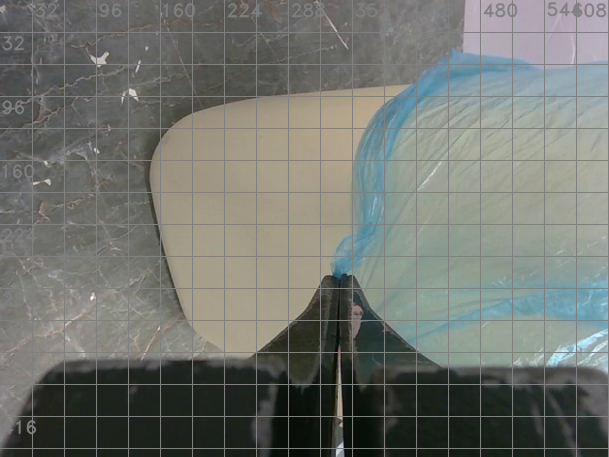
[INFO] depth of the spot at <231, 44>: 12.3 inches
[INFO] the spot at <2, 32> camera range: 8.4 inches
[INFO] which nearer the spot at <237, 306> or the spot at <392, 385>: The spot at <392, 385>
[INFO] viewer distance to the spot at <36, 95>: 8.9 inches
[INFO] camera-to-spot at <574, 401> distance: 1.1 inches
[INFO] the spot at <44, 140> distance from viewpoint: 9.2 inches
